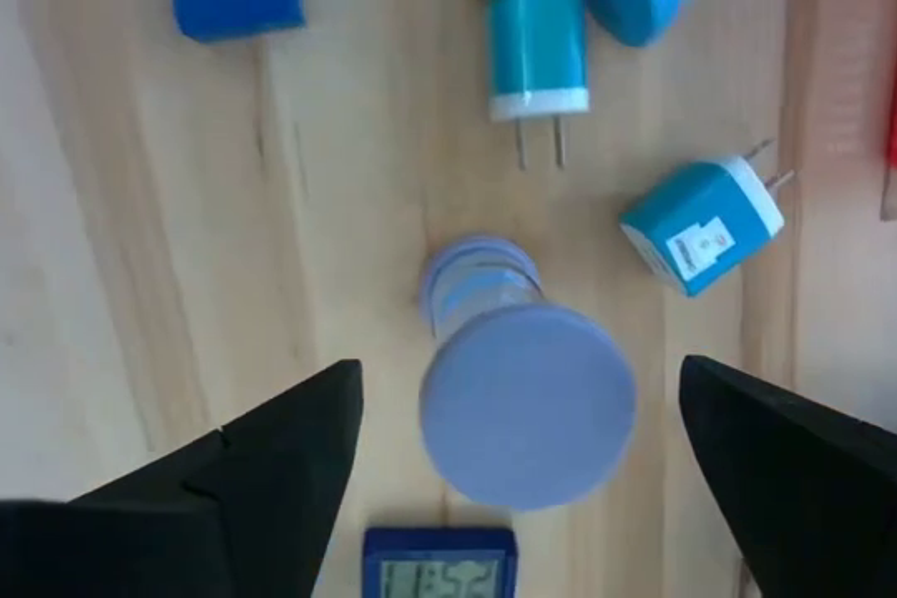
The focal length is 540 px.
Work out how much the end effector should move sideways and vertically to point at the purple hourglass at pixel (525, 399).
0.1 inches left; 0.1 inches down
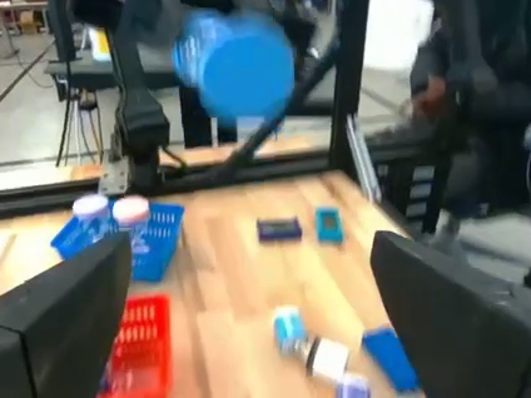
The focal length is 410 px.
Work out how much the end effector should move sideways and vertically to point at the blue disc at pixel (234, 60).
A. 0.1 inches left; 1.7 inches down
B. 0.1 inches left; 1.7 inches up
B
